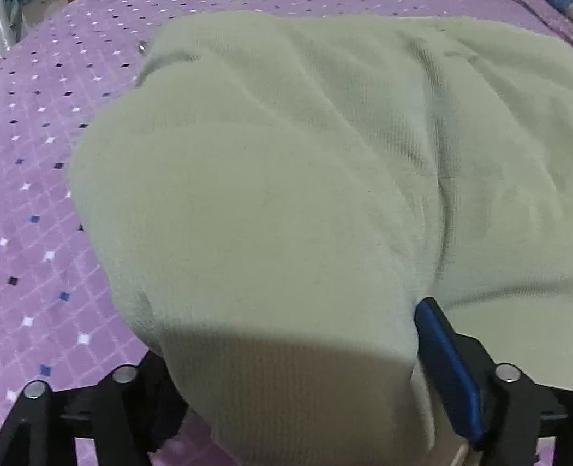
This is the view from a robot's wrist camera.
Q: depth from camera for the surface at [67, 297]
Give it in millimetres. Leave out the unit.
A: 190
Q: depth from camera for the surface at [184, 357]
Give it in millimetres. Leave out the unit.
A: 72
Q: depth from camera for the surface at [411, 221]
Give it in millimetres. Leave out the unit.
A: 113
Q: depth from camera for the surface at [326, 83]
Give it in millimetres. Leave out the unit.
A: 133
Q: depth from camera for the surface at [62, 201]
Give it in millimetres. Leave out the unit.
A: 227
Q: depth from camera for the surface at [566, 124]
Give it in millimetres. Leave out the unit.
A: 143
